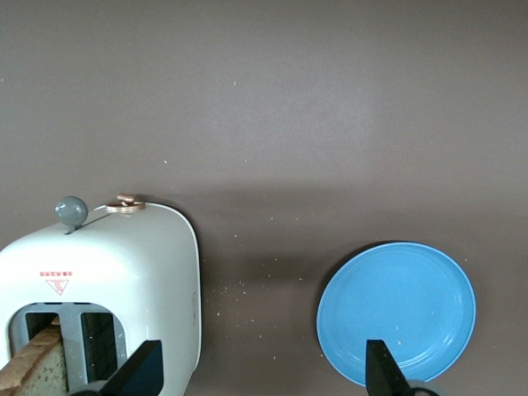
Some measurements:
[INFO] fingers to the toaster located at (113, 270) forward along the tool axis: 0.097 m
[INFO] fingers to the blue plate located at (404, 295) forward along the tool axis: 0.270 m
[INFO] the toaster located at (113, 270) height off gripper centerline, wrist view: 0.013 m up
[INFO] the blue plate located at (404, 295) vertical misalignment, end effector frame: 0.062 m down
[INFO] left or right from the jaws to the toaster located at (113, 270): Left
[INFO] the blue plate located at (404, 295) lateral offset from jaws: 0.158 m right
